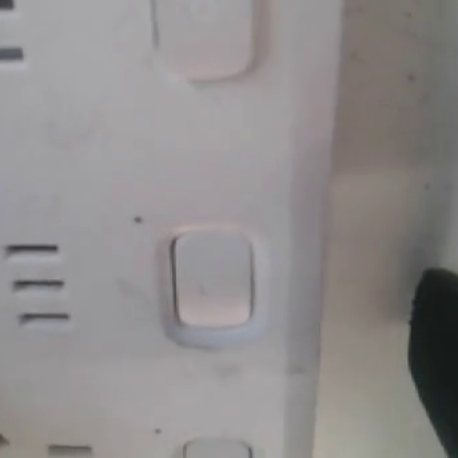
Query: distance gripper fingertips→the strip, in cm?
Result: Roughly 4.9 cm.
